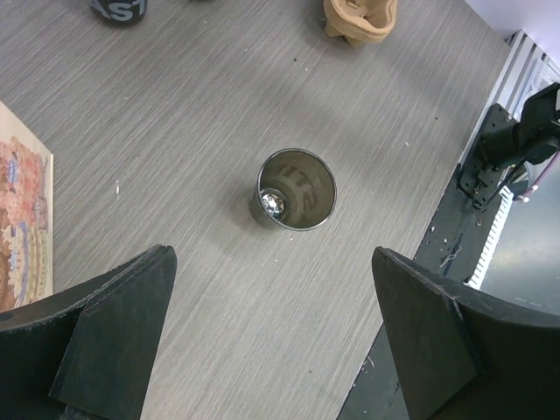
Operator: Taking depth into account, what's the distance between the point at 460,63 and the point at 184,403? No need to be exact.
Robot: 692mm
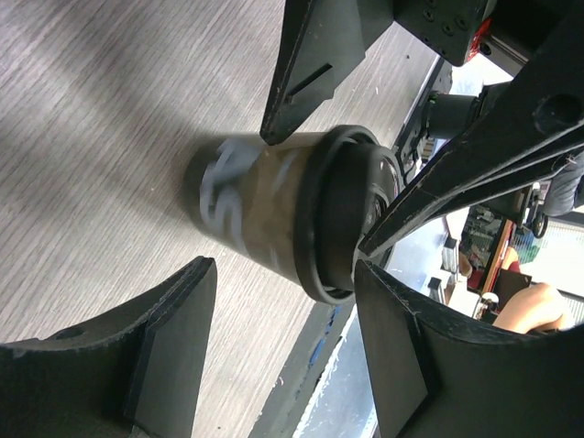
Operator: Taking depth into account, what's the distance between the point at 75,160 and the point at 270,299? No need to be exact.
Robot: 205mm
